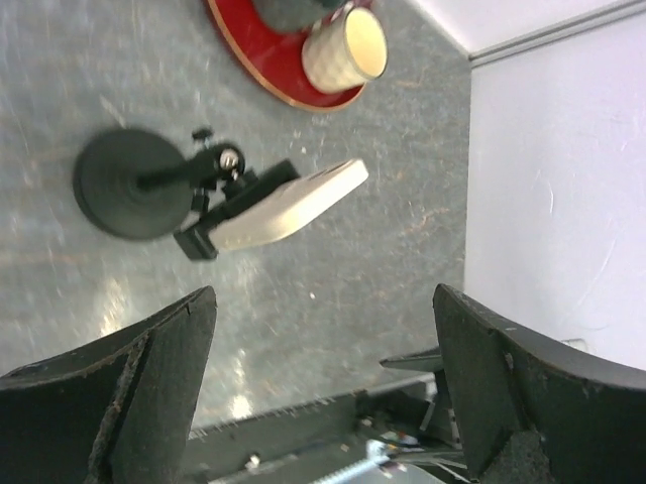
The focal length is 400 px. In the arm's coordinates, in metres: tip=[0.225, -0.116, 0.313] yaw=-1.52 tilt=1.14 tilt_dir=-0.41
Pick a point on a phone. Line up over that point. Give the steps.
Phone: at (299, 201)
Where the gripper would land: (100, 281)
Gap right in the image: about 0.020 m
Gap up in the image: about 0.042 m
Image right, in the arm's axes = (cos(yaw), sin(yaw)) = (cos(-1.52), sin(-1.52)) = (0.051, -0.999)
Image up, in the arm's axes = (-sin(yaw), cos(yaw)) = (0.999, 0.051)
Move = gap right * image right + gap up * image up = 0.020 * (0.051, -0.999) + 0.042 * (0.999, 0.051) = (0.043, -0.018) m
New position = tip + move = (0.225, -0.116) + (0.043, -0.018) = (0.268, -0.134) m
Length of the move = sqrt(0.043^2 + (-0.018)^2) = 0.047 m
Lined up already (within 0.02 m)? 0.047 >= 0.02, so no
